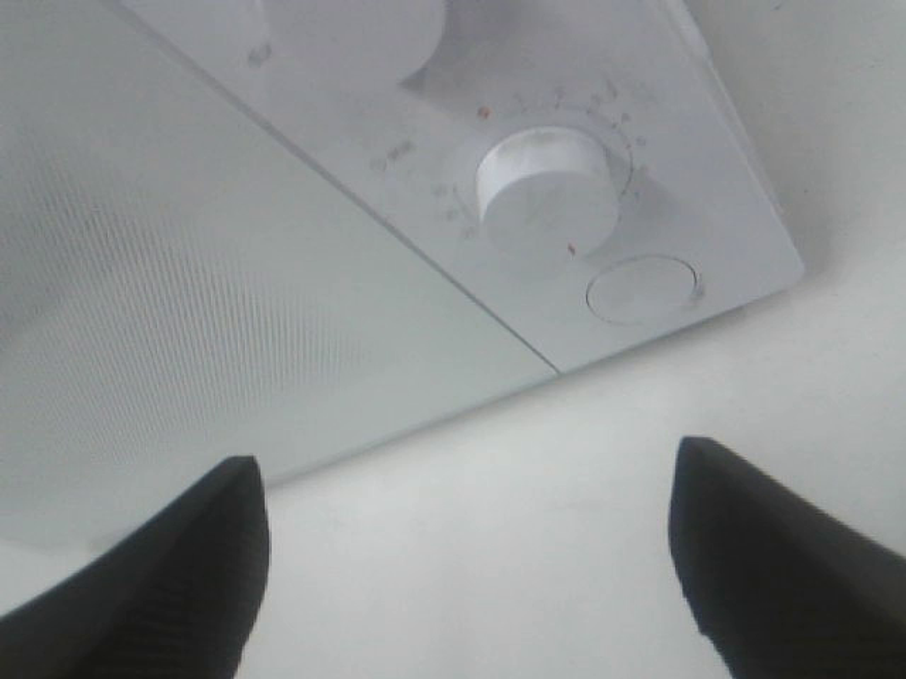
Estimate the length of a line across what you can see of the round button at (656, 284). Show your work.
Physical span ≈ 3.5 cm
Endpoints: (590, 308), (694, 271)
Apparent span = √((694 − 590)² + (308 − 271)²) = 110 px
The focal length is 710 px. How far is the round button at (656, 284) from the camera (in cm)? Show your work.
Depth = focal length × physical span / apparent span = 710 × 3.5 / 110 = 22.6 cm
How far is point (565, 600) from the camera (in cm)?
23.7
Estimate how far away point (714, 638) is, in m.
0.101
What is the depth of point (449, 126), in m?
0.181
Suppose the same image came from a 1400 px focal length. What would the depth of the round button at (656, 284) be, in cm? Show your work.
Depth = focal length × physical span / apparent span = 1400 × 3.5 / 110 = 44.5 cm
